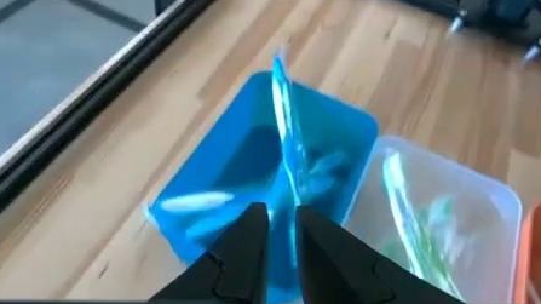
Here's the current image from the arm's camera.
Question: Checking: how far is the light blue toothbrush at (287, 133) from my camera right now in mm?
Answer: 342

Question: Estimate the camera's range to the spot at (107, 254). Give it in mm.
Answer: 313

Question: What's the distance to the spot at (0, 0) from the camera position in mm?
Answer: 1725

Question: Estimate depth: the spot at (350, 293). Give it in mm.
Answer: 65

